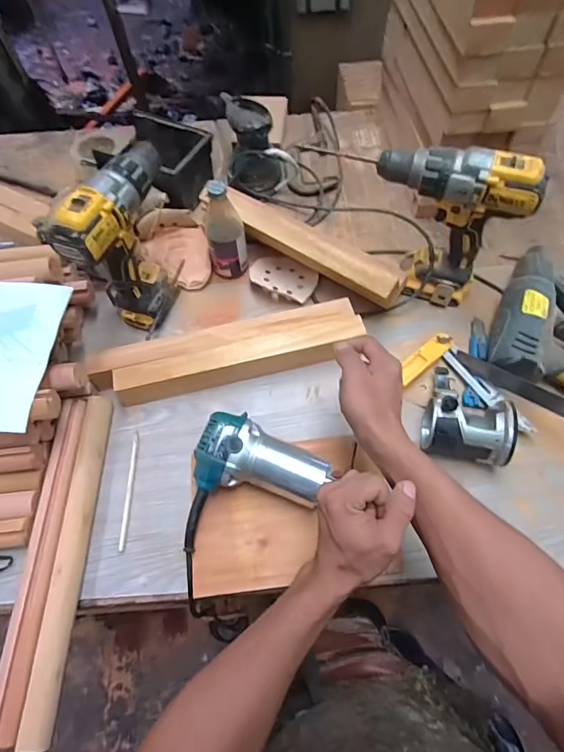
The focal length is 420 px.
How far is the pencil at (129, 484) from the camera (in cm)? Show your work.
Edge pixels: (137, 432), (120, 553)
Actual size across the line of sight ≈ 16.5 cm
Size in pixels = √((137 − 120)² + (553 − 432)²) = 122 px
Depth = focal length × actual size ÷ size in pixels = 420 × 16.5 ÷ 122 = 56.8 cm
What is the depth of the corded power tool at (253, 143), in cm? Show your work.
Edge pixels: (256, 100), (265, 197)
Actual size across the line of sight ≈ 18.8 cm
Size in pixels = √((265 − 256)² + (197 − 100)²) = 97 px
Depth = focal length × actual size ÷ size in pixels = 420 × 18.8 ÷ 97 = 81.4 cm
